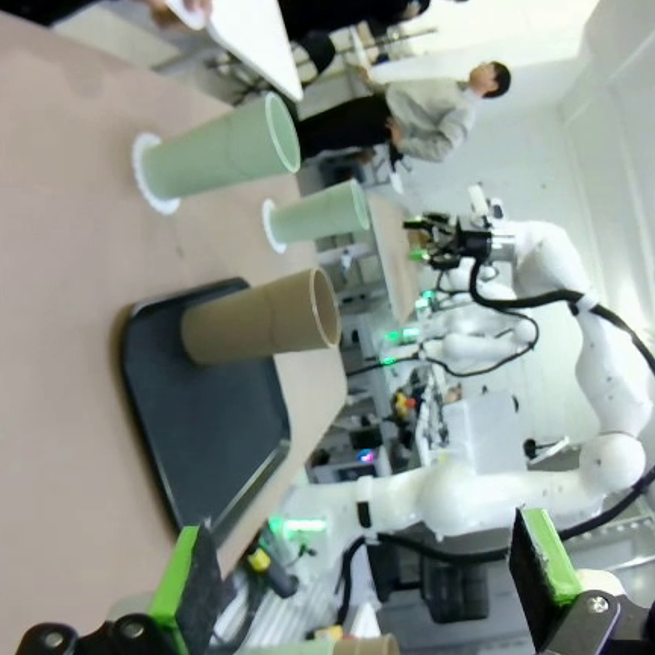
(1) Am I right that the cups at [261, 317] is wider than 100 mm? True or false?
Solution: False.
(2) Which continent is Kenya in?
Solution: Africa
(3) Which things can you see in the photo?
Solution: Cups, a black tray, a table, white robot arms, black cables, green-padded gripper fingers and people are in view.
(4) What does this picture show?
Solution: It shows a sideways view of a lab or workshop, with cups and a dark tray on a table, white robot arms and people in the background.
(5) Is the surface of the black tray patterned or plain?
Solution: It looks plain, without any obvious pattern.
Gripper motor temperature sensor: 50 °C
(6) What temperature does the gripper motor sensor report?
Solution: The gripper motor sensor reports 50 °C.
